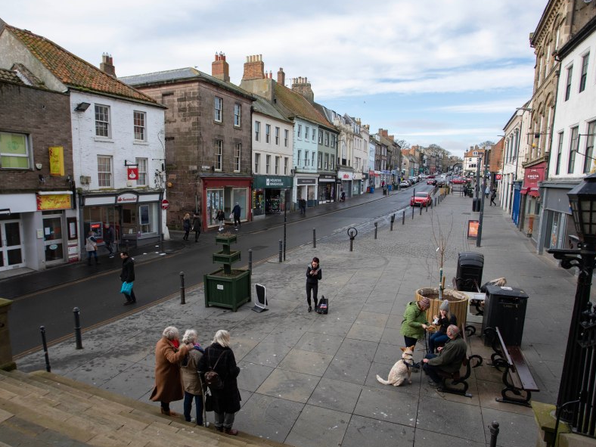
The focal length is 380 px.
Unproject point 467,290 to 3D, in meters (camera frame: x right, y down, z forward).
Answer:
(5.28, 2.07, 11.94)

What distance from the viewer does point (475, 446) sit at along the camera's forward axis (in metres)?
5.54

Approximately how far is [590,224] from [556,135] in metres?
17.6

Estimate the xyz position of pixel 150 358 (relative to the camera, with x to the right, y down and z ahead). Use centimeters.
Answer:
(-323, 295, 827)

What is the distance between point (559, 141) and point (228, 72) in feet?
81.4

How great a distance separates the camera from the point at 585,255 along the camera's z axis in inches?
158

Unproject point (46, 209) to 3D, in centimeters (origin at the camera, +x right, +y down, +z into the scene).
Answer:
(-1125, -61, 1676)

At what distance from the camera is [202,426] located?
572 centimetres

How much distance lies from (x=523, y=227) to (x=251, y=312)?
75.5ft

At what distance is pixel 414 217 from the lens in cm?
3353

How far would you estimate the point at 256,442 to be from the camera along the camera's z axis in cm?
556

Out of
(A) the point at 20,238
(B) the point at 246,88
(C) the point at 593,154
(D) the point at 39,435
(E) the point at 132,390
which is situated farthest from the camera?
(B) the point at 246,88

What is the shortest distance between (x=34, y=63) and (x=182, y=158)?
33.8 feet

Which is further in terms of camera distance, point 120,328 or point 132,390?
point 120,328

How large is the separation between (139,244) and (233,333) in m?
14.7

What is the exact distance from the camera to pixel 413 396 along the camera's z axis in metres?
6.85

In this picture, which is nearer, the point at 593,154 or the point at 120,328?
the point at 120,328

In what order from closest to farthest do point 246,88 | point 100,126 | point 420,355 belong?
point 420,355 < point 100,126 < point 246,88

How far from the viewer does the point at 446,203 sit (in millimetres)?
49695

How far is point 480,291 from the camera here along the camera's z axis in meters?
11.5

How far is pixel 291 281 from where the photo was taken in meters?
14.3

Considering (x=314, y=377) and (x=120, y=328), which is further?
(x=120, y=328)

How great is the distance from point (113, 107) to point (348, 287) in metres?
15.8
